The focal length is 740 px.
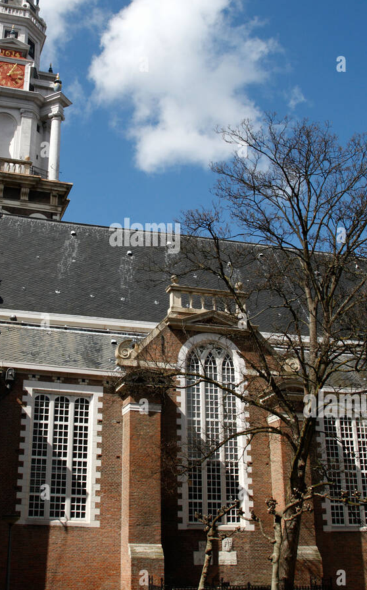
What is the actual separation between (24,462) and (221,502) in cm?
698

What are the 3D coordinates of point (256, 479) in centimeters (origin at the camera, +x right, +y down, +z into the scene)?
(260, 661, 2729)

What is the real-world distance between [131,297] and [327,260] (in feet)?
34.6

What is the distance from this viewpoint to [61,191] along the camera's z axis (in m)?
41.5

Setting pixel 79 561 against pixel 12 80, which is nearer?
pixel 79 561

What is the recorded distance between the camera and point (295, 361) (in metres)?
28.3

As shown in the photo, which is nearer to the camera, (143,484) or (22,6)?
(143,484)

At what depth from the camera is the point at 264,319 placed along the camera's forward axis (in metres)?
33.5

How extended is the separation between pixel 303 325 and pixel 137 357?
10.5 m

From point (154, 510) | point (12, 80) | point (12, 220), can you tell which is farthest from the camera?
point (12, 80)

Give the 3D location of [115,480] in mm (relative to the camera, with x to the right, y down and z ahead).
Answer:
(-2378, 6436, 26097)

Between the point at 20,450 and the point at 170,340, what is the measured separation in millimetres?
6543

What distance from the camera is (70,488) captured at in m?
25.5

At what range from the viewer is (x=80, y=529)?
2506 cm

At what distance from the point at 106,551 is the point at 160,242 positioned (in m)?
16.4

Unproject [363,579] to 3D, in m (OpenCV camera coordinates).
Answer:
(6.47, 10.25, 27.68)

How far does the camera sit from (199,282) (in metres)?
34.3

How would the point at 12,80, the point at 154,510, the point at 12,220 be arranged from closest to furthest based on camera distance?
the point at 154,510
the point at 12,220
the point at 12,80

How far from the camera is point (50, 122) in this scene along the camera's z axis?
4554 centimetres

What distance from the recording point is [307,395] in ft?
78.1

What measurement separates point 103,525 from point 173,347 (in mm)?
6597

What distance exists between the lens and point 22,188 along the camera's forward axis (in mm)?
40555

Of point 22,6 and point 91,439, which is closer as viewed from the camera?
point 91,439
